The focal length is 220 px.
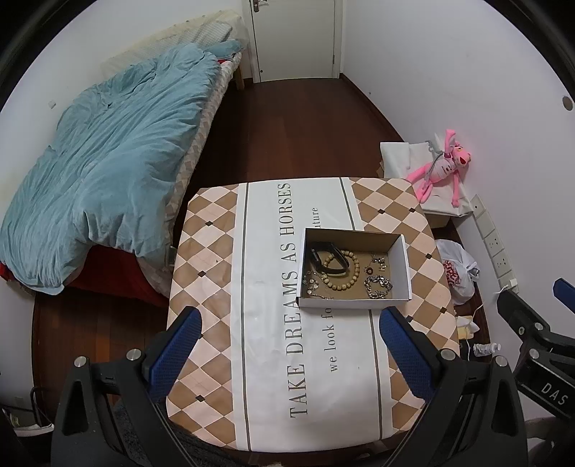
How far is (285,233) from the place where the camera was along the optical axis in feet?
1.476

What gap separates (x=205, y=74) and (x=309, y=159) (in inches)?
29.83

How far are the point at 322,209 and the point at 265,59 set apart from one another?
2.190m

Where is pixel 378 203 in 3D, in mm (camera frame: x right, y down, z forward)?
(207, -94, 479)

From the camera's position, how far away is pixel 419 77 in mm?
771

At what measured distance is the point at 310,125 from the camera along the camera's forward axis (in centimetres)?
139.9

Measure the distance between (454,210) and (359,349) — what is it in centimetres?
80.9

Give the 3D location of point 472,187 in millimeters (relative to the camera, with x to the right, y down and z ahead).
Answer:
(787, -245, 683)

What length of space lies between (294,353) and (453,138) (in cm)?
102.5

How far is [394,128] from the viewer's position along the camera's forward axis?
1247mm

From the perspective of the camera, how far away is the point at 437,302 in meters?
0.358

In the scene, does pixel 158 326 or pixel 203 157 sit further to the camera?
pixel 203 157

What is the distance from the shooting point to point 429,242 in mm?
423

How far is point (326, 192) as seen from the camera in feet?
1.640

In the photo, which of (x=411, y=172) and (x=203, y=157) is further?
(x=203, y=157)

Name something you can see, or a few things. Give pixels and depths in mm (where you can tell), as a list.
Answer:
- white box [354, 305]: 339 mm
- table [216, 252]: 436 mm
- bead bracelet [341, 275]

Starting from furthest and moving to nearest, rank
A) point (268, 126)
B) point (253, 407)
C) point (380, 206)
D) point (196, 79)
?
point (268, 126)
point (196, 79)
point (380, 206)
point (253, 407)

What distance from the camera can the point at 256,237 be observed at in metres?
0.448
